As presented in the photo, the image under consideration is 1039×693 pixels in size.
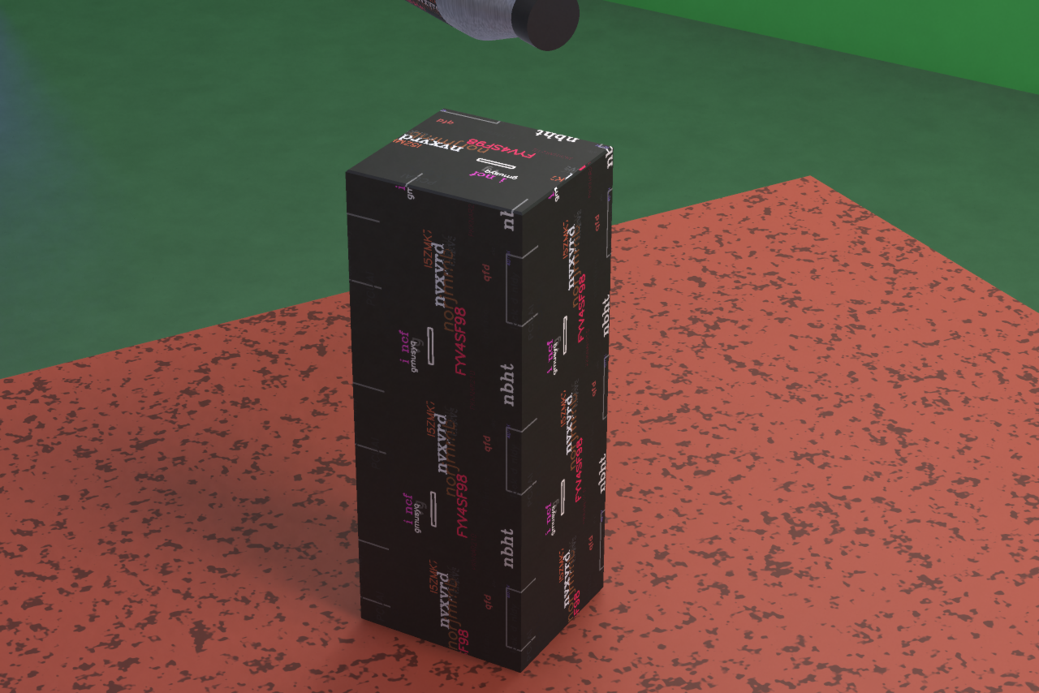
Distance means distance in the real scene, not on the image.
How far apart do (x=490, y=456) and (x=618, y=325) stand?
0.304 metres

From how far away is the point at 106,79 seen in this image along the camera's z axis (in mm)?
3449

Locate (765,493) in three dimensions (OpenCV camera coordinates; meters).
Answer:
(0.107, 0.064, 1.040)

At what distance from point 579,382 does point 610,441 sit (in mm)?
177

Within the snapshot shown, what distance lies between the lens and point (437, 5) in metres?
1.144

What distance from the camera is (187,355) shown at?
3.771 ft

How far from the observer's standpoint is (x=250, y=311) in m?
2.814

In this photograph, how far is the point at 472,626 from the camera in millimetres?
925

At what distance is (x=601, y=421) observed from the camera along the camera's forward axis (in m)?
0.932

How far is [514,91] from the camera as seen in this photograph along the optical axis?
11.205ft

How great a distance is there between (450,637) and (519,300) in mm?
160

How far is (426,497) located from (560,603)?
7.4cm

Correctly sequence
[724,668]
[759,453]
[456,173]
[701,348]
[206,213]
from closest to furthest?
[456,173] < [724,668] < [759,453] < [701,348] < [206,213]

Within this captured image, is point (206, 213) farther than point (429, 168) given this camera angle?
Yes

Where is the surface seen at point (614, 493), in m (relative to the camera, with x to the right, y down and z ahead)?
(0.041, 0.064, 1.040)

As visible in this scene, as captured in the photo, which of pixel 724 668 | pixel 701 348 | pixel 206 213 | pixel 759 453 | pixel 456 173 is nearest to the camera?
pixel 456 173

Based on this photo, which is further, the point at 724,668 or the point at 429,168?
the point at 724,668

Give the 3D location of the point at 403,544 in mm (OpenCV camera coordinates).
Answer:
(-45, 77, 926)

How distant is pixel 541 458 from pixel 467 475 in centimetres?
2.9

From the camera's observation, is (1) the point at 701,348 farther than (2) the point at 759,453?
Yes

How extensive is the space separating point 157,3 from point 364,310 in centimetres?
293.5

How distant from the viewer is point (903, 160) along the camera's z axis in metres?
3.204

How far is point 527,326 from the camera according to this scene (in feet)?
2.803
